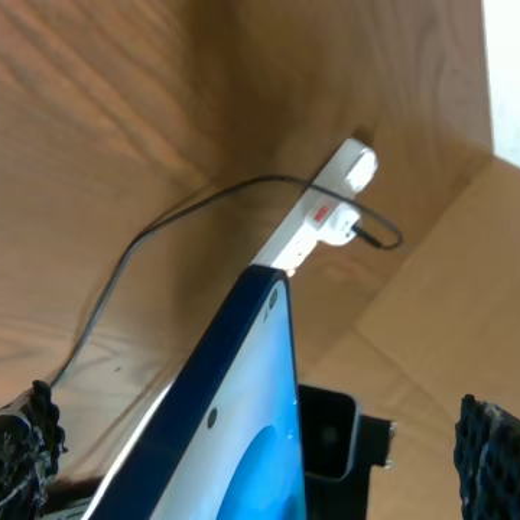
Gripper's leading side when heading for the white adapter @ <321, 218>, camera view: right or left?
right
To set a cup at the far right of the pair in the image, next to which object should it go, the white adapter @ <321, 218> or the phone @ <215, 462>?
the white adapter
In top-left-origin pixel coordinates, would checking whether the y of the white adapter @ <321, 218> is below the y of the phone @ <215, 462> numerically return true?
yes
